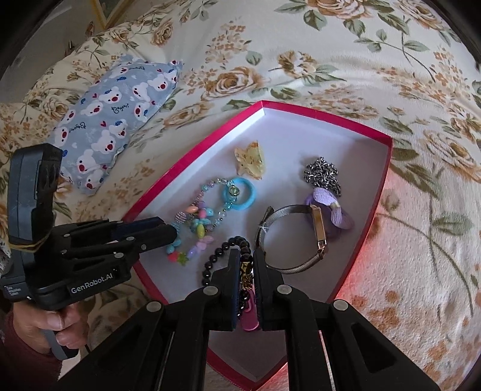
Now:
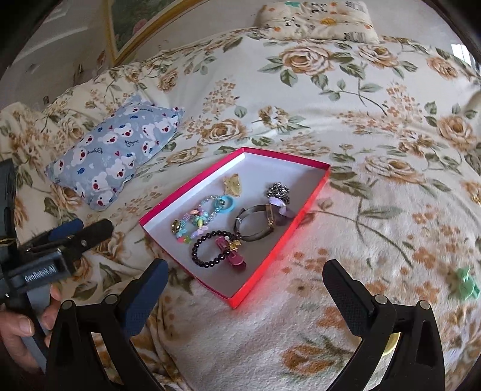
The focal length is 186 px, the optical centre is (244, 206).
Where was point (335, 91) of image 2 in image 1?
[374, 41]
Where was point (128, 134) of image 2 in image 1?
[115, 99]
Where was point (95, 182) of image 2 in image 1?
[81, 163]
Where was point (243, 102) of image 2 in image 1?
[256, 46]
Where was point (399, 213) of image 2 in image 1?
[469, 227]
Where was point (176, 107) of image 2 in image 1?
[174, 60]
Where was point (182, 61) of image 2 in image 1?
[177, 11]
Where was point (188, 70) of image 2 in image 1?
[184, 18]
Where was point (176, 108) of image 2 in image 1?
[174, 62]
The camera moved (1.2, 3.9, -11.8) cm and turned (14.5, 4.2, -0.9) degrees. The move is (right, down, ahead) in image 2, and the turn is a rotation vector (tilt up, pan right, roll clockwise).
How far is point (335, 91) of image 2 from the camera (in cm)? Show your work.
Match in image 1: (374, 41)
Lens distortion: too large to triangulate
Depth by eye: about 44.7 cm
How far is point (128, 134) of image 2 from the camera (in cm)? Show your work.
Match in image 1: (115, 99)
Lens distortion: too large to triangulate
Depth by eye: about 54.4 cm
